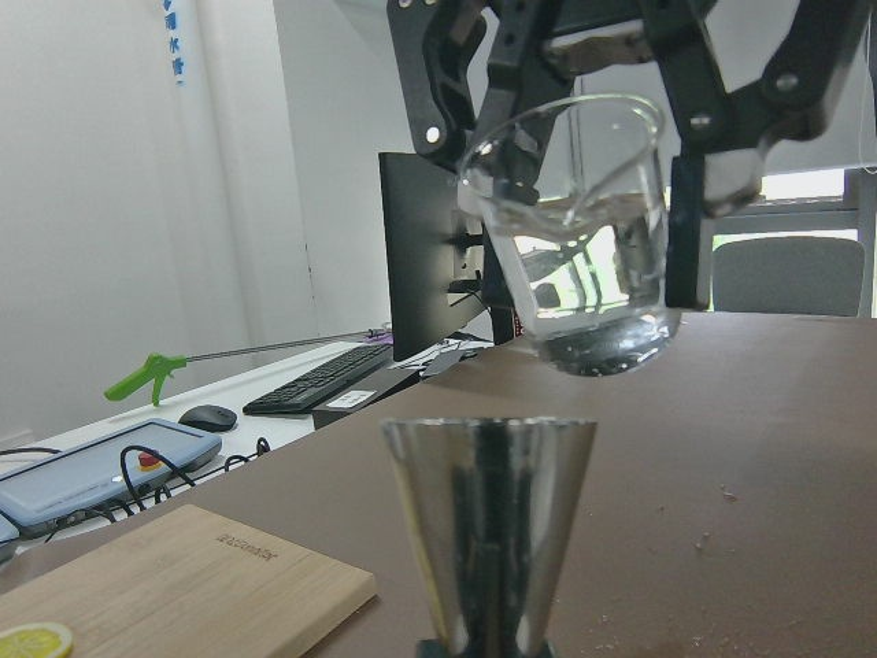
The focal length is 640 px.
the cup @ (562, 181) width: 4.6 cm.
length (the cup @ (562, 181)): 7.5 cm.
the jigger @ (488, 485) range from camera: 12.5 cm.
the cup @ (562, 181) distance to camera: 16.5 cm.
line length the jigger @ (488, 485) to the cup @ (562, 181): 8.3 cm.
